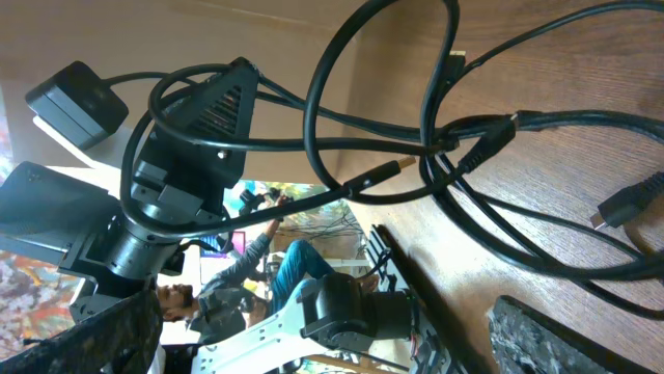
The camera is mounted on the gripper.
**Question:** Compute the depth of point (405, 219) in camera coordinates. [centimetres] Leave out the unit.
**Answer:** 55.2

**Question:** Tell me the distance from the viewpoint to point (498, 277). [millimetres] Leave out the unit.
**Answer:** 348

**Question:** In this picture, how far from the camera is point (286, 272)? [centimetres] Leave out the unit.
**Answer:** 188.1

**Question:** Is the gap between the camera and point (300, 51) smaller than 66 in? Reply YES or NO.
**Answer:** YES

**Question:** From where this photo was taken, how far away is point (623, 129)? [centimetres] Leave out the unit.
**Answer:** 24.2

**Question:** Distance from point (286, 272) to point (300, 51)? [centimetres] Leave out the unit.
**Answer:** 134.4

